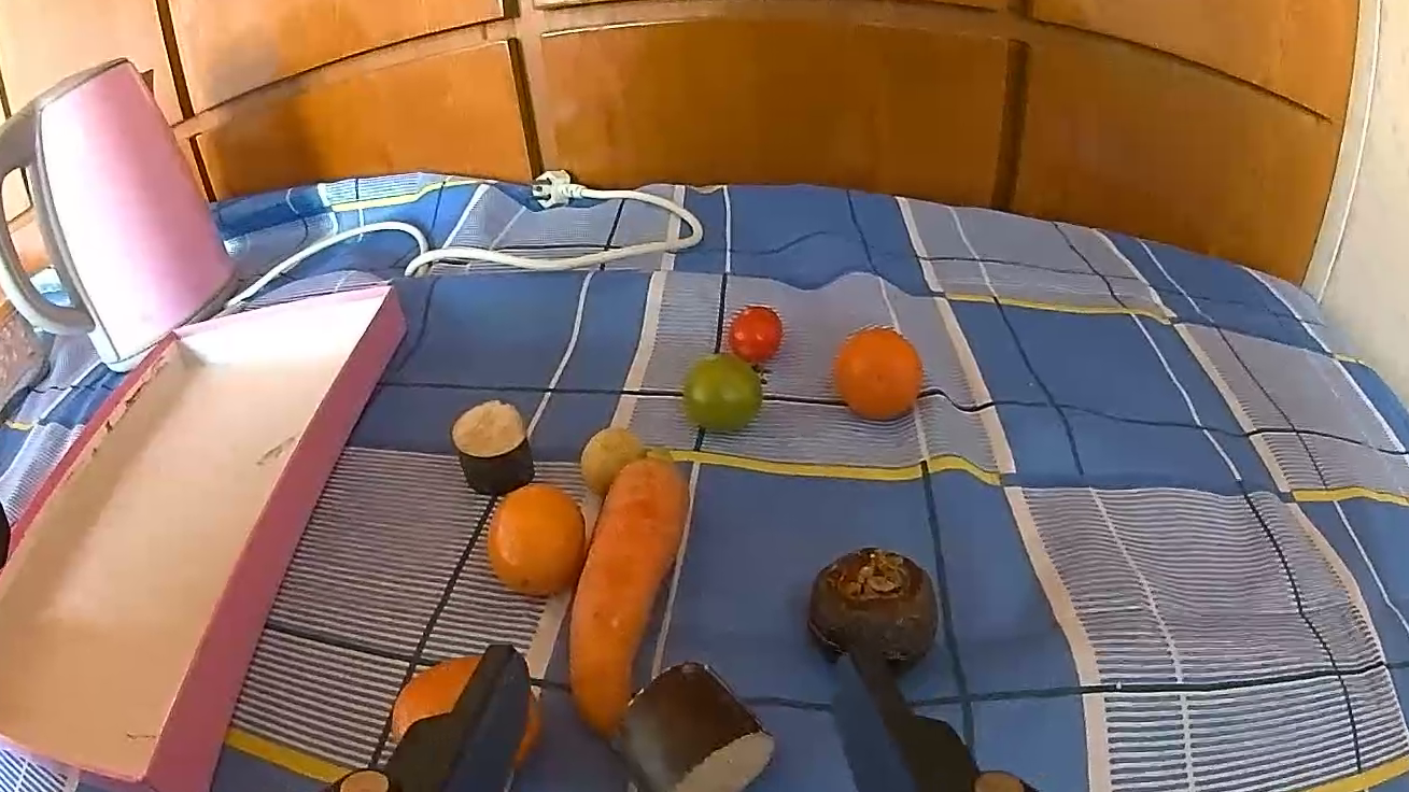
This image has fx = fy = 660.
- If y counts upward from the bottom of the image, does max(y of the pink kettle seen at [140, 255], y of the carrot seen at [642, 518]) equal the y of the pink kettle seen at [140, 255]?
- Yes.
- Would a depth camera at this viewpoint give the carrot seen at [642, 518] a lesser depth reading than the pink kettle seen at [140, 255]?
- Yes.
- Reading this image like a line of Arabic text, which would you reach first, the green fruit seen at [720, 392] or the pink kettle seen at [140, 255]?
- The green fruit.
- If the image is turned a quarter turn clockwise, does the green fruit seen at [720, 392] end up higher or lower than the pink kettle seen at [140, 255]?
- Lower.
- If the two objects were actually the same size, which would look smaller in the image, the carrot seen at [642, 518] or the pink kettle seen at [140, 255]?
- The pink kettle.
